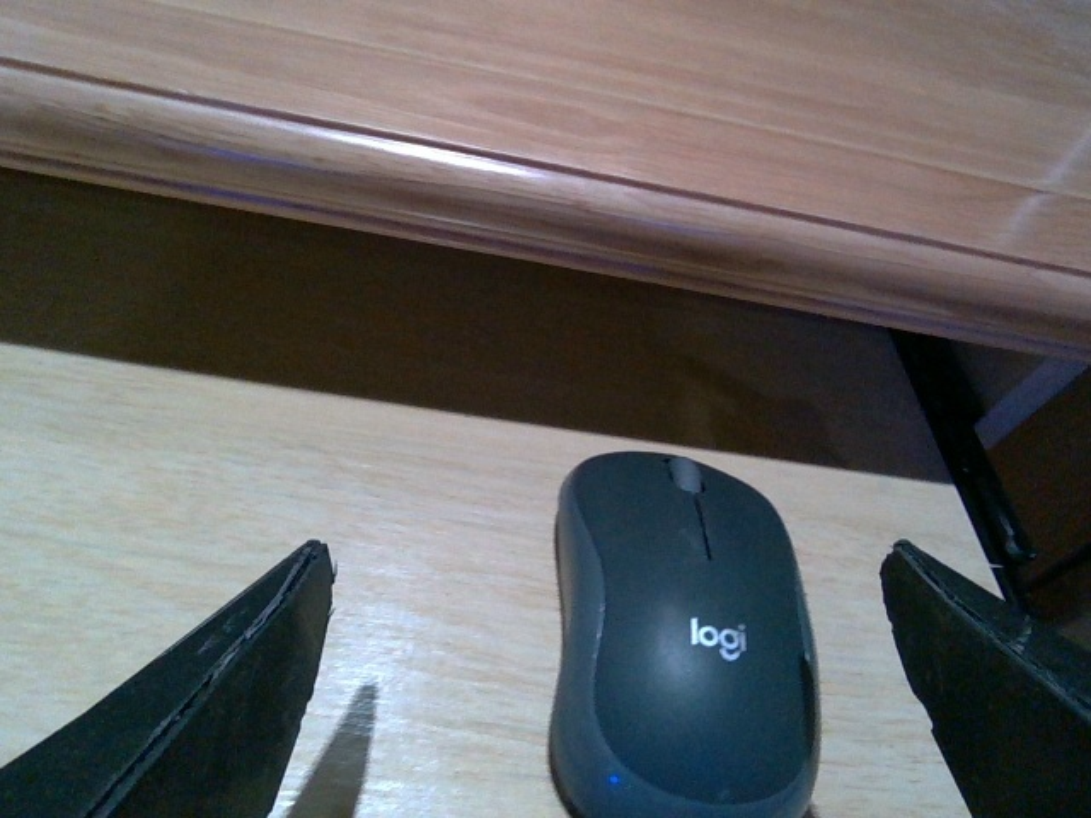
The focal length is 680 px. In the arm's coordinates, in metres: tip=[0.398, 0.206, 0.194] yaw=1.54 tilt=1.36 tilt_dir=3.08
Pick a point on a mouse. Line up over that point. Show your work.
Mouse: at (687, 639)
Spot straight below the gripper: (548, 711)
Gap right in the image: about 0.025 m
Gap up in the image: about 0.009 m
Image right, in the arm's axes = (cos(yaw), sin(yaw)) = (cos(1.54), sin(1.54)) = (0.031, 1.000)
Image up, in the arm's axes = (-sin(yaw), cos(yaw)) = (-1.000, 0.031)
Move = gap right * image right + gap up * image up = 0.025 * (0.031, 1.000) + 0.009 * (-1.000, 0.031) = (-0.008, 0.025) m
New position = tip + move = (0.398, 0.206) + (-0.008, 0.025) = (0.390, 0.231) m
Length of the move = sqrt((-0.008)^2 + 0.025^2) = 0.026 m
Lined up to begin with (within 0.02 m)? 0.026 >= 0.02, so no
